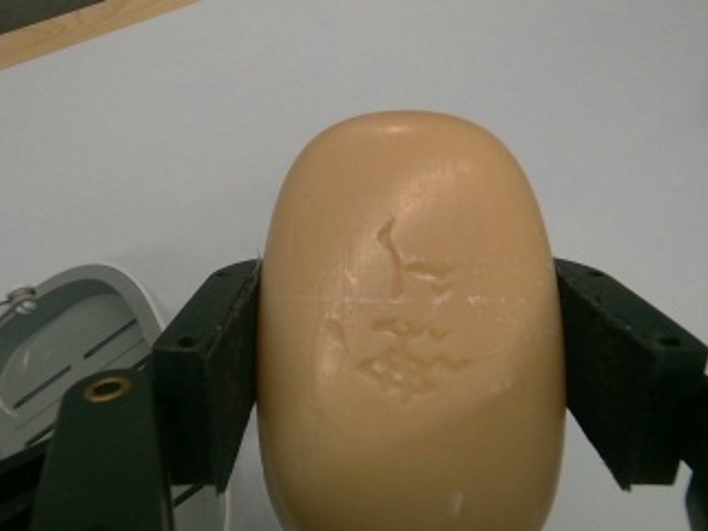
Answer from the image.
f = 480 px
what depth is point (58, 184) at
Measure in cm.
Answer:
26.6 cm
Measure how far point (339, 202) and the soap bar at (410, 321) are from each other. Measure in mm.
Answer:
23 mm
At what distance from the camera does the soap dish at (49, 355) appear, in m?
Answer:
0.181 m
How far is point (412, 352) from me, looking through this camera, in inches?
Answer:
2.8 in
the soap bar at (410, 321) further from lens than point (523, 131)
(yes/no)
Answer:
no
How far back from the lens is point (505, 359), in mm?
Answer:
71 mm
